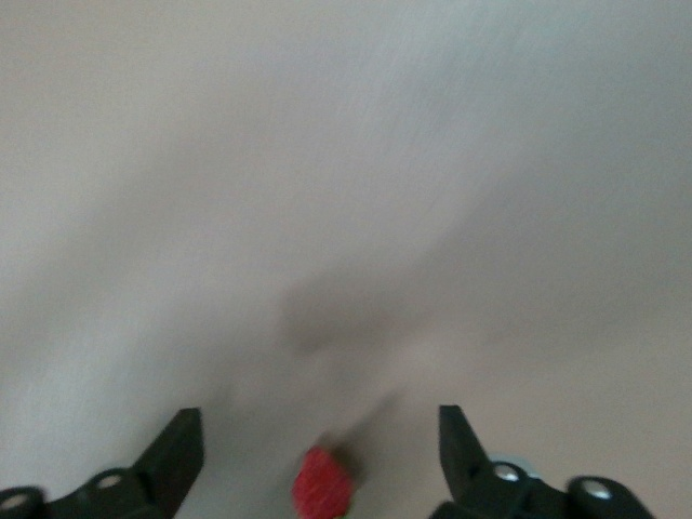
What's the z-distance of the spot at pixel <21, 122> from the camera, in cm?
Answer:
20 cm
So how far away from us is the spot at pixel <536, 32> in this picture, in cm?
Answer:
19 cm
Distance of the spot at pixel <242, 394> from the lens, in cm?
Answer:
22 cm
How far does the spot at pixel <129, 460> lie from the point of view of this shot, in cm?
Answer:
23 cm
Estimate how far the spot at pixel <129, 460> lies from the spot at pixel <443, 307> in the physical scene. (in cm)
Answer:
19 cm
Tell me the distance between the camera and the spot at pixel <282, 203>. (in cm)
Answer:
20 cm
